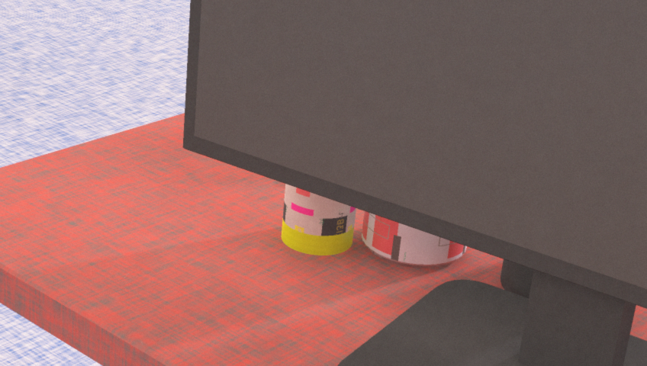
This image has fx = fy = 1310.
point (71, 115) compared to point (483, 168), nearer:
Point (483, 168)
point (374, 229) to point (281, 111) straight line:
5 inches
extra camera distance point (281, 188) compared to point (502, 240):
10 inches
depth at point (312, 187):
32 inches
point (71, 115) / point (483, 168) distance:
103 inches
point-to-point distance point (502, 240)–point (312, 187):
5 inches
